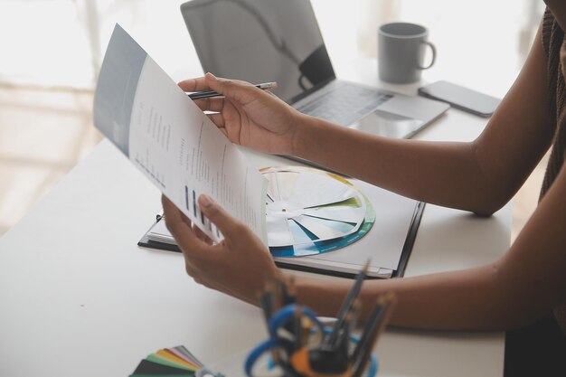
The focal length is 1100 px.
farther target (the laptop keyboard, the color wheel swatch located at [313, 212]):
laptop keyboard
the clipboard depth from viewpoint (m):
1.21
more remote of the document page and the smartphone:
smartphone
